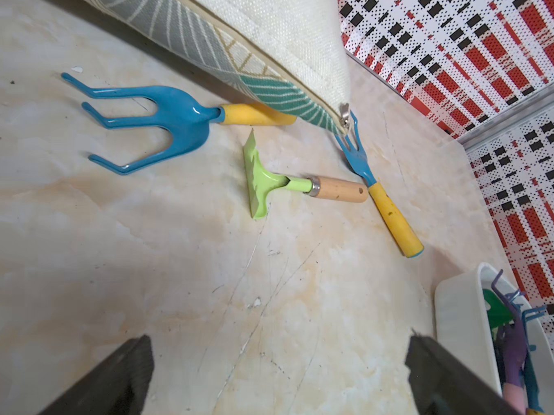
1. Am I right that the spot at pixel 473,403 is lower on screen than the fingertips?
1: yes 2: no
1
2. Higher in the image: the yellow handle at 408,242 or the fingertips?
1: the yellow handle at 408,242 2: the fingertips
1
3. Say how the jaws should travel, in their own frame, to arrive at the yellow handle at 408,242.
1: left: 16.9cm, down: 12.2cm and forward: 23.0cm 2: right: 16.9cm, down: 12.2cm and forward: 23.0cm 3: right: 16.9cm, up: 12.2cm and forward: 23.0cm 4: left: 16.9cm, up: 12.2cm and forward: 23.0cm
2
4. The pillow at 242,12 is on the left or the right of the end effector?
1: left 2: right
1
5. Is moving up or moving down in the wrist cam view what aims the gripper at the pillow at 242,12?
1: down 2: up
2
